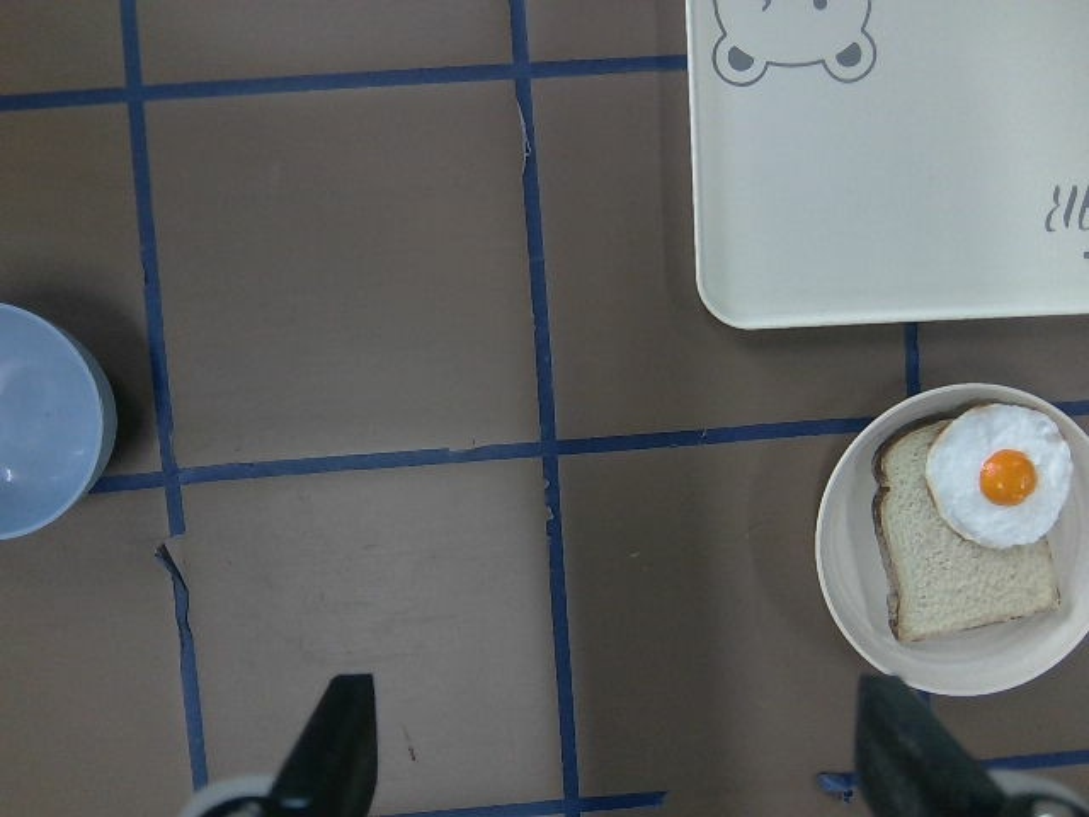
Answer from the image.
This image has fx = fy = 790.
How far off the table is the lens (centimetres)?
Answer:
roughly 50.7 cm
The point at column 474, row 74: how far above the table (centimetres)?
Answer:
roughly 0.0 cm
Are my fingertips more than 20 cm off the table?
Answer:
yep
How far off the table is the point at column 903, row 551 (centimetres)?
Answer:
roughly 2.1 cm
